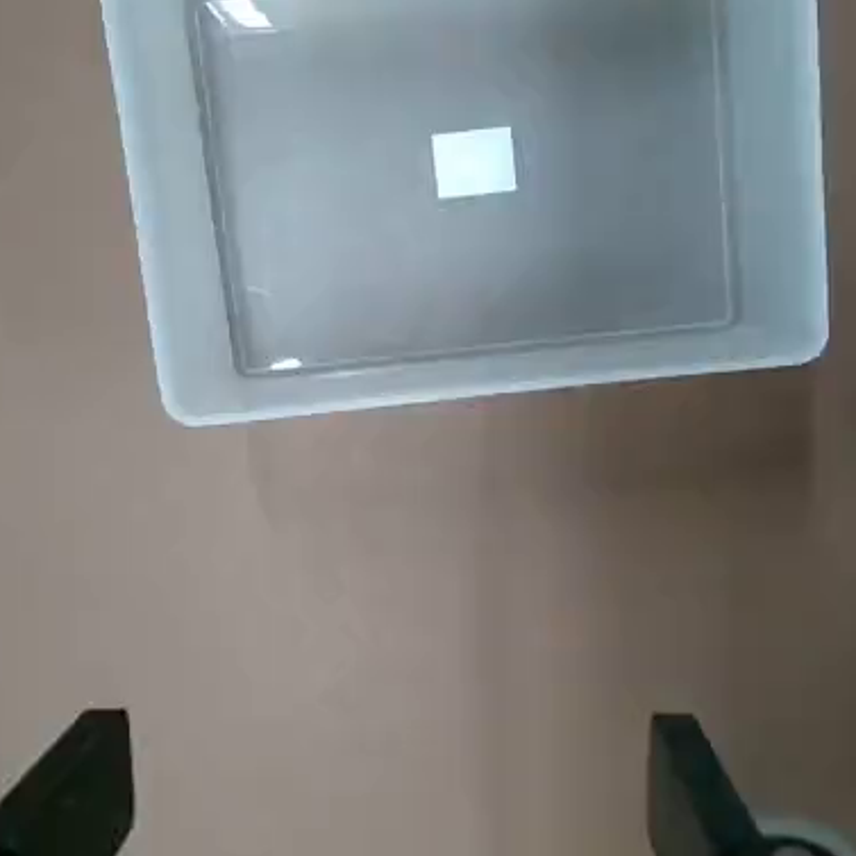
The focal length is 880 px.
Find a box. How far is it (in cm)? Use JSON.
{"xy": [462, 155], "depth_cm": 50.9}
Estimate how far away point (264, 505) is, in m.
0.542
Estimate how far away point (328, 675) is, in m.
0.560
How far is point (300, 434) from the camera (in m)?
0.535
